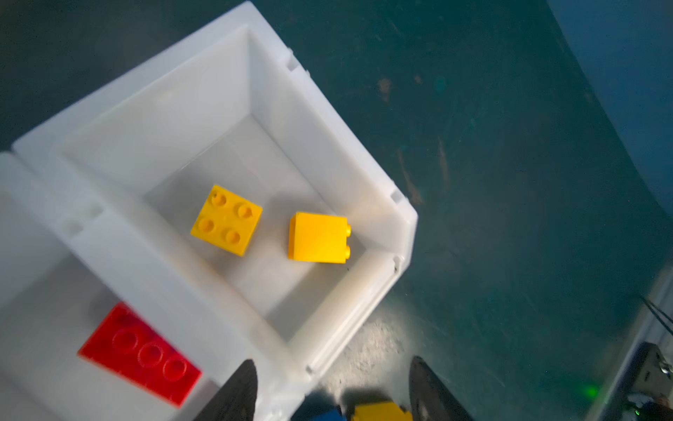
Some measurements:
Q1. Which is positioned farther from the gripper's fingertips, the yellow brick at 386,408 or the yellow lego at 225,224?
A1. the yellow brick

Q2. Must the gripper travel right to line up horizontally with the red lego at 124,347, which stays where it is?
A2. no

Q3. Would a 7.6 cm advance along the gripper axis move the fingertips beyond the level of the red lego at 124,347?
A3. yes

